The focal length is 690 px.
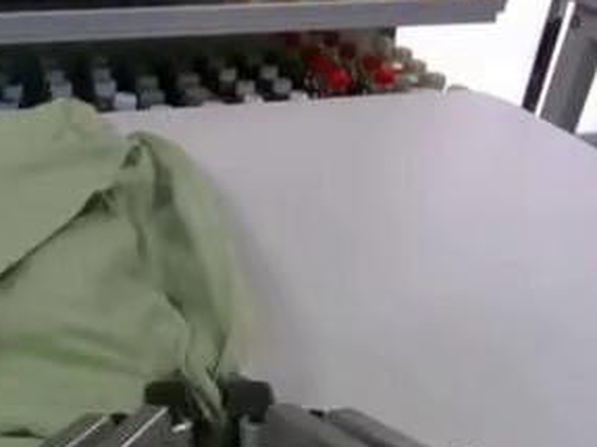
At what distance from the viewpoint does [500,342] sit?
27.4 cm

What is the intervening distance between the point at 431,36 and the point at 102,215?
1.571m

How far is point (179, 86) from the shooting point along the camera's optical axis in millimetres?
1102

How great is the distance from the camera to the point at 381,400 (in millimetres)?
237

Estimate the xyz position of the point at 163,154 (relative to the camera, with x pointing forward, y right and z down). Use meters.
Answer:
(0.324, -0.065, -0.033)

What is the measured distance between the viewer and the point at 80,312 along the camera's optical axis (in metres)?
0.245

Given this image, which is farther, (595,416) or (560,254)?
(560,254)

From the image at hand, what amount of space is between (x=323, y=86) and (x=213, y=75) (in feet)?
0.612

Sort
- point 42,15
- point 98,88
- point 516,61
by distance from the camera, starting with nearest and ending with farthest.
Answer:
point 42,15 → point 98,88 → point 516,61

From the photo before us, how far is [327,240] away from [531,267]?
9.0 cm

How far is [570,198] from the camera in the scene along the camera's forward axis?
38.6 centimetres

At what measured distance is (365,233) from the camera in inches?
12.99

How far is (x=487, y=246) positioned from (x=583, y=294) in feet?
0.148

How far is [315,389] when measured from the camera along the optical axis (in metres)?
0.237

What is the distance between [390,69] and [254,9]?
0.265m

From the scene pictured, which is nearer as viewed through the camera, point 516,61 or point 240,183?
point 240,183

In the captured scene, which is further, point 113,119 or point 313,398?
point 113,119

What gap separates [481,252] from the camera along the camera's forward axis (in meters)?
0.328

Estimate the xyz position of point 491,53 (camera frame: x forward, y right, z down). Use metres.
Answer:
(1.866, 0.482, -0.433)

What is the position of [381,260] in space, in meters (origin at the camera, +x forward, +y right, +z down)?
(0.312, 0.035, 0.017)

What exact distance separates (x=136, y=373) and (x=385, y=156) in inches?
8.41

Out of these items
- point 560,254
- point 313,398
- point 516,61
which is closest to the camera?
point 313,398

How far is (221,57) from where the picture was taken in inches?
47.68
